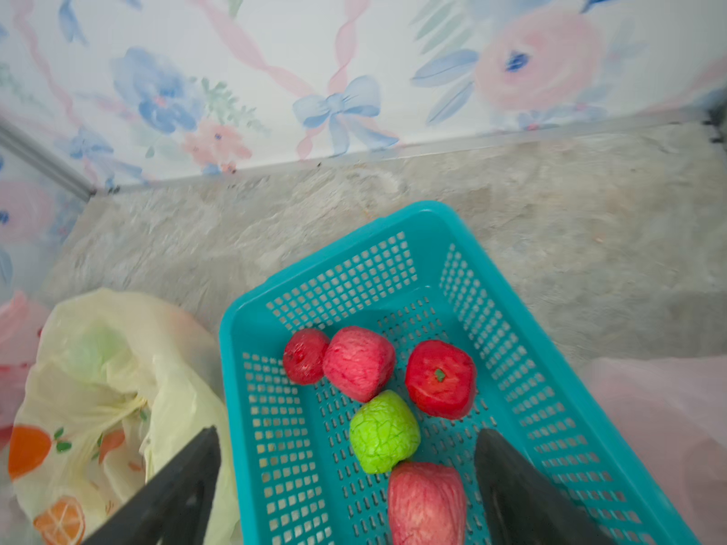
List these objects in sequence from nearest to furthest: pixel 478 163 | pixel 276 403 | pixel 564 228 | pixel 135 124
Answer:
pixel 276 403, pixel 564 228, pixel 478 163, pixel 135 124

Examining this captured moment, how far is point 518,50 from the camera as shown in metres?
0.385

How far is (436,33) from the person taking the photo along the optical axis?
0.380 metres

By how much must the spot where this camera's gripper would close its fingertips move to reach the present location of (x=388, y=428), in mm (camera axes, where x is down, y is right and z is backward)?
(83, 25, -186)

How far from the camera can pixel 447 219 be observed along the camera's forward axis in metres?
0.301

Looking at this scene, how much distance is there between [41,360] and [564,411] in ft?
1.801

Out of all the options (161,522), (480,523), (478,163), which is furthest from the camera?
(478,163)

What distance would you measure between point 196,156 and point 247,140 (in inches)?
4.88

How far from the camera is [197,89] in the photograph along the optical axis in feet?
1.543

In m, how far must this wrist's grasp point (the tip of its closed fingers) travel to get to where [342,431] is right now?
0.272

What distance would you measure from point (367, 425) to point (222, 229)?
425mm

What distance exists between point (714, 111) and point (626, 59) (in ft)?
0.406

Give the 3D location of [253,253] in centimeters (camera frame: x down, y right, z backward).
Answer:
(-3.0, -18.4, -50.4)

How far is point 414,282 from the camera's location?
0.384 meters

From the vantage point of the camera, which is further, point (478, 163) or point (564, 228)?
point (478, 163)

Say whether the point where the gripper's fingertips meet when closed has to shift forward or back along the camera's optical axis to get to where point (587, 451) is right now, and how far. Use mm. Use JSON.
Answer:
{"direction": "forward", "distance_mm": 115}

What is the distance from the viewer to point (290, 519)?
0.870 feet

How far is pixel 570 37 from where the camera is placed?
369mm

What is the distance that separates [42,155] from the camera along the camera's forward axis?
2.032 feet

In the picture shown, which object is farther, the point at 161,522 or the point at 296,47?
the point at 296,47

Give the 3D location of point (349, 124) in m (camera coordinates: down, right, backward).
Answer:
(-0.223, -0.024, -0.492)

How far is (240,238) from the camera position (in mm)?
529

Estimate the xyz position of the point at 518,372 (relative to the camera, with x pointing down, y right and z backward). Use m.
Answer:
(0.080, 0.131, -0.264)

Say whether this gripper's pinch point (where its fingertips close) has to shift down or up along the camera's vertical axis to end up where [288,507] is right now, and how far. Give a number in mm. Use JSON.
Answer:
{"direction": "down", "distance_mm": 144}

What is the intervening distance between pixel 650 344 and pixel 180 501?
0.395 meters

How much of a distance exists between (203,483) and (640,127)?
594 mm

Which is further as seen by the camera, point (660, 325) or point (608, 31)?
point (608, 31)
